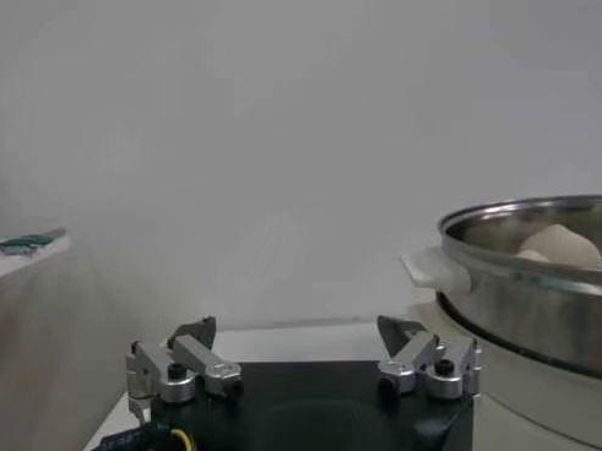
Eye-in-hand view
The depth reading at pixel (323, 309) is 707 mm.
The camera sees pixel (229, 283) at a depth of 704 mm.
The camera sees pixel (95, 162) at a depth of 669 mm.
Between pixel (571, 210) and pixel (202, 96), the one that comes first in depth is pixel (571, 210).
